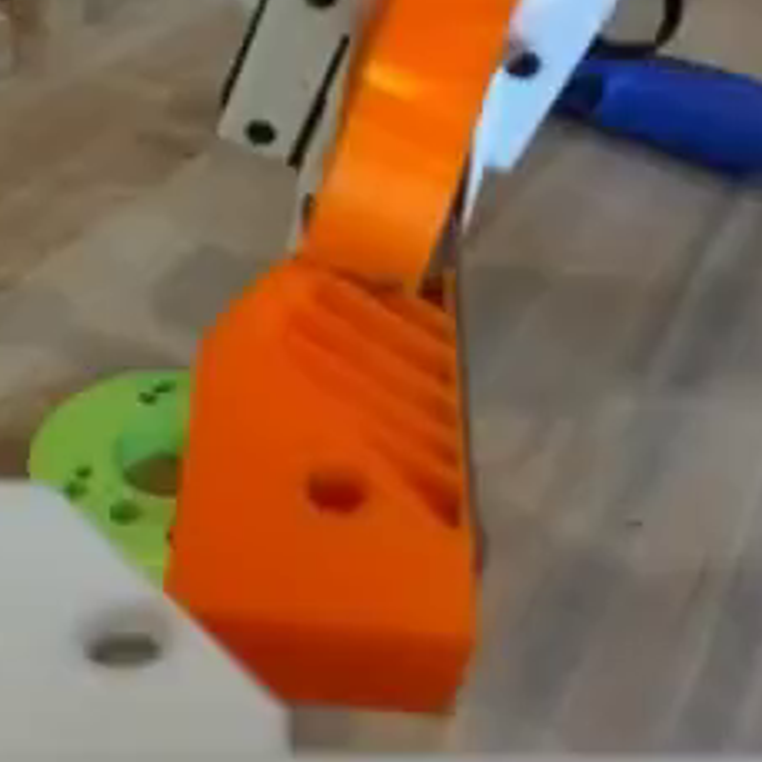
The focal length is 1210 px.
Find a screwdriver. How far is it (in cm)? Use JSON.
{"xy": [713, 114], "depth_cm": 58.9}
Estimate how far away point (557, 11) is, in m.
0.246
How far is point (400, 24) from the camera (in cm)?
17.7
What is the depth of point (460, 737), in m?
0.329
